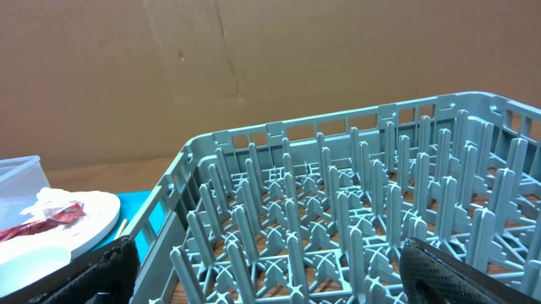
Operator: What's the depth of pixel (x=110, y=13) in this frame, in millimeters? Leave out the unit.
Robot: 564
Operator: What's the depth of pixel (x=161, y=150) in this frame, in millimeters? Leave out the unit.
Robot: 702
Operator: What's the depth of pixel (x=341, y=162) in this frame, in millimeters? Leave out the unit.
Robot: 480
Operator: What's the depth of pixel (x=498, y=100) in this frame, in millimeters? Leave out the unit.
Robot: 389
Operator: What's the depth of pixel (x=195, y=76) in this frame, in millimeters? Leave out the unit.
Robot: 601
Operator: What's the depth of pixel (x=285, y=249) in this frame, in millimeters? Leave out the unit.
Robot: 336
